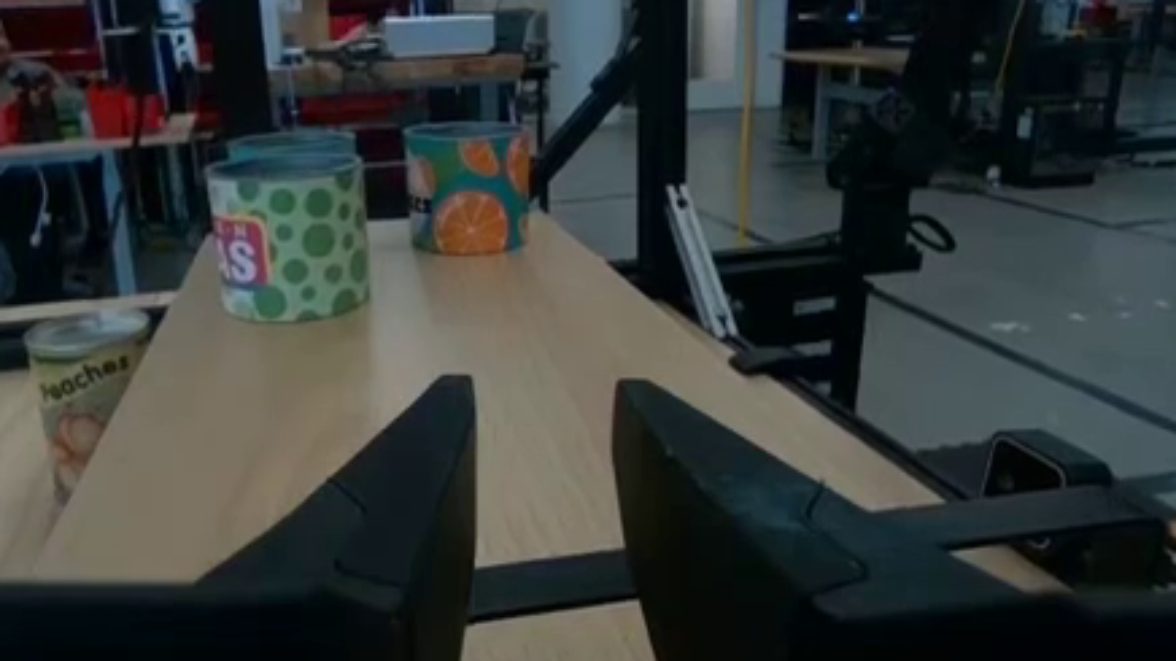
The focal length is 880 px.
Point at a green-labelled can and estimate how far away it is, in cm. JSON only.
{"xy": [287, 198], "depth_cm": 33.6}
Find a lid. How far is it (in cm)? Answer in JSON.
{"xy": [63, 338], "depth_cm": 49.2}
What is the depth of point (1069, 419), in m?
2.46
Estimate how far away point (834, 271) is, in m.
0.87
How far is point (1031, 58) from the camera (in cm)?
537.4
